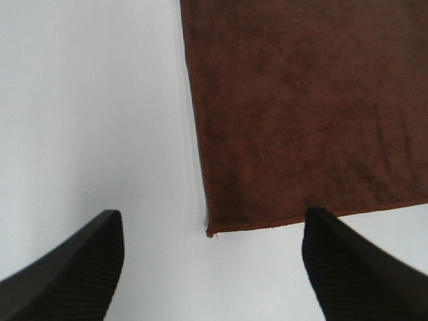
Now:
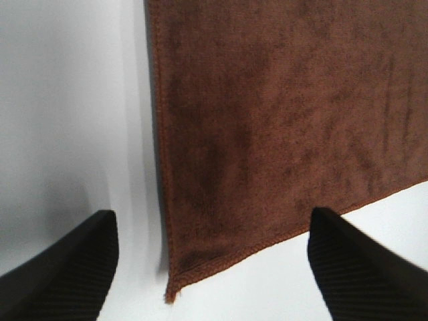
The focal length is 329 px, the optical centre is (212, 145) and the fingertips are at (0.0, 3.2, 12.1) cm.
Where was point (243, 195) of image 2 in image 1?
[257, 186]
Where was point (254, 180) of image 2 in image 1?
[264, 177]
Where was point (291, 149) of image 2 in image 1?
[291, 160]
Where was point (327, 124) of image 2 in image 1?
[320, 146]
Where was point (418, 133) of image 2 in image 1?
[426, 157]
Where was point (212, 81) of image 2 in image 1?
[229, 120]
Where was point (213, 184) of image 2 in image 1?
[235, 176]
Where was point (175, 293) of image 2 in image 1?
[213, 232]
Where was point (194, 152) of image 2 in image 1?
[222, 157]
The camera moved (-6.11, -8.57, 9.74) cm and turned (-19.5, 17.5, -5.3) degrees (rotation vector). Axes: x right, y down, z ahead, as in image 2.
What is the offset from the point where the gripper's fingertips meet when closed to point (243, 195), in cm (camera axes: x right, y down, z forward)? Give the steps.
Match in image 1: (257, 186)
Lens distortion: small
Without the rotation = (257, 186) rotated by (19.5, -17.5, 5.3) degrees = (156, 71)
Parallax in y = 71 - 195 = -124 px
Pixels from centre = 71 - 145 = -74 px
Depth = (focal length * move down - pixels from centre * move ahead) / parallax = (329 * (-8.57) - (-74) * 9.74) / (-124) = (-2819.53 - (-720.76)) / (-124) = -2098.77 / (-124) = 16.9 cm
Right of the camera = (x - centre x) * depth / focal length = (243 - 212) * 16.9 / 329 = 1.6 cm
Down from the camera = (y - centre y) * depth / focal length = (195 - 145) * 16.9 / 329 = 2.6 cm
From the fingertips = (right, down, depth) - fingertips = (1.6, 2.6, 16.9) - (0.0, 3.2, 12.1) = (1.6, -0.6, 4.8) cm
Between the fingers? no
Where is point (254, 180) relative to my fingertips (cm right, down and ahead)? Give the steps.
Match in image 1: (264, 177)
Lens distortion: small
Without the rotation = (264, 177) rotated by (19.5, -17.5, 5.3) degrees = (164, 63)
Parallax in y = 63 - 180 = -117 px
Pixels from centre = 63 - 145 = -82 px
Depth = (focal length * move down - pixels from centre * move ahead) / parallax = (329 * (-8.57) - (-82) * 9.74) / (-117) = (-2819.53 - (-798.68)) / (-117) = -2020.85 / (-117) = 17.3 cm
Right of the camera = (x - centre x) * depth / focal length = (254 - 212) * 17.3 / 329 = 2.2 cm
Down from the camera = (y - centre y) * depth / focal length = (180 - 145) * 17.3 / 329 = 1.8 cm
From the fingertips = (right, down, depth) - fingertips = (2.2, 1.8, 17.3) - (0.0, 3.2, 12.1) = (2.2, -1.4, 5.2) cm
Between the fingers? no
